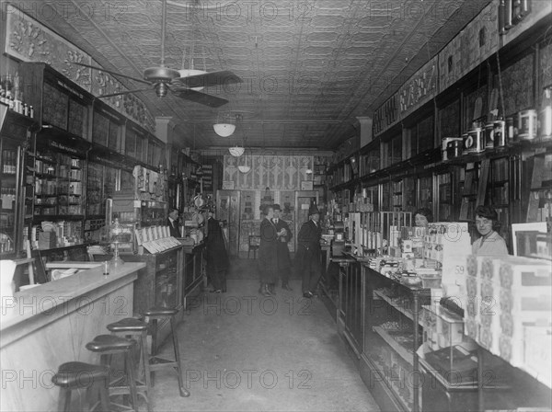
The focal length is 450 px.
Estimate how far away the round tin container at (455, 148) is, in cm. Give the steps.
Endpoints: (454, 137), (454, 158)
Actual size ≈ 14.5 cm
Apparent size = 158 − 137 = 21 px
Depth = focal length × actual size ÷ apparent size = 450 × 14.5 ÷ 21 = 310.7 cm
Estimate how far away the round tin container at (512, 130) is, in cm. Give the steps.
Endpoints: (511, 115), (512, 142)
Actual size ≈ 14.1 cm
Apparent size = √((512 − 511)² + (142 − 115)²) = 27 px
Depth = focal length × actual size ÷ apparent size = 450 × 14.1 ÷ 27 = 235.0 cm
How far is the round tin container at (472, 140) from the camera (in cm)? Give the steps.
Endpoints: (476, 127), (476, 153)
Actual size ≈ 16.1 cm
Apparent size = 153 − 127 = 26 px
Depth = focal length × actual size ÷ apparent size = 450 × 16.1 ÷ 26 = 278.7 cm
